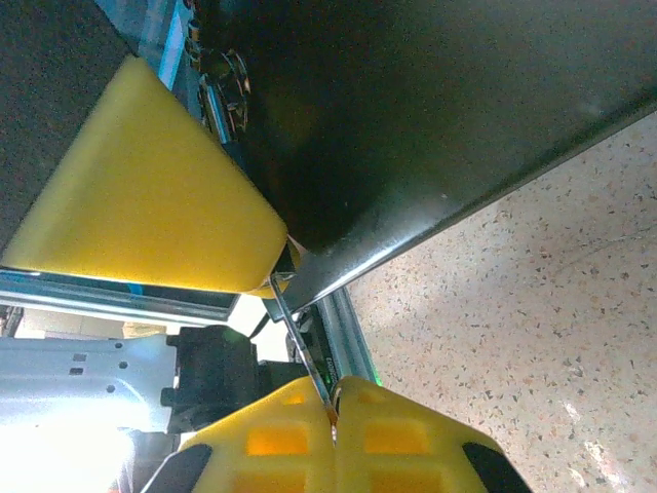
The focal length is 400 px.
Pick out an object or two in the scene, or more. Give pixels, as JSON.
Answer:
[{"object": "small padlock", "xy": [228, 83]}, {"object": "dark box", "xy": [431, 114]}, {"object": "desk", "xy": [411, 134]}, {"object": "thin key", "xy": [296, 333]}]

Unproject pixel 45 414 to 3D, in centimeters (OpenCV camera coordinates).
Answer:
(-20.0, 11.5, 27.9)

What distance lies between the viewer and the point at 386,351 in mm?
334

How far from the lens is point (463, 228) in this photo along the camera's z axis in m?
0.29

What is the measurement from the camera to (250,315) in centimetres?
64.4

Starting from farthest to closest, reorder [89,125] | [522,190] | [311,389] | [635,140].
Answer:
[522,190]
[635,140]
[311,389]
[89,125]

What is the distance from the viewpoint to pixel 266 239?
2.82 inches

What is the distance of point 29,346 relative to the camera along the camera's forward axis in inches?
11.31

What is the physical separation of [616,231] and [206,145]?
0.699 ft

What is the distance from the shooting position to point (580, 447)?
192 millimetres

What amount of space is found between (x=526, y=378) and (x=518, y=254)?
0.07 m

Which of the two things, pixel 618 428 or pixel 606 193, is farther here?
pixel 606 193

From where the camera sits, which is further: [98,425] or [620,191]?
[98,425]

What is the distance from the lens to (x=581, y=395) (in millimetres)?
197

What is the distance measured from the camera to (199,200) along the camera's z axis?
0.06 meters

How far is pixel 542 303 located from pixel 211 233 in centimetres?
21.4

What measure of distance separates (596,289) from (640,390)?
0.05m

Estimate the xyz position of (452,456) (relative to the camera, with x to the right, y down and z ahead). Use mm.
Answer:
(18, 31, 60)
